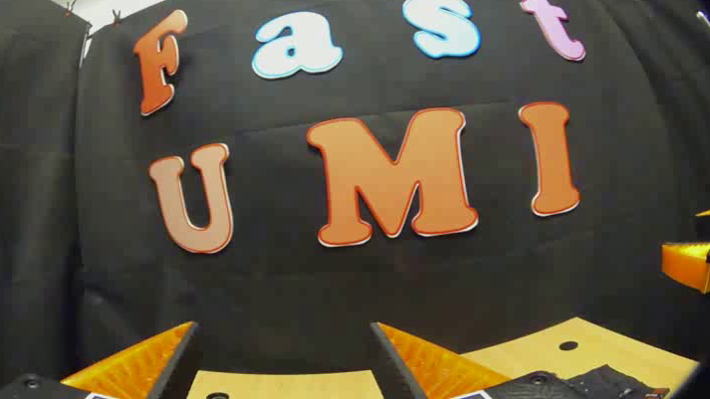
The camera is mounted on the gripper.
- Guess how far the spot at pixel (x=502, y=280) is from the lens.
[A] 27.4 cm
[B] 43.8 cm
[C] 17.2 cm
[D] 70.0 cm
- [D]
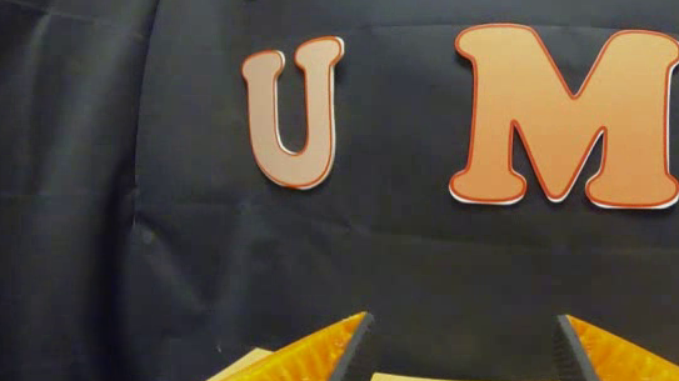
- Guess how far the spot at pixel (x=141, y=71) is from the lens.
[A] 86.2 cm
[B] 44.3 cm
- [A]
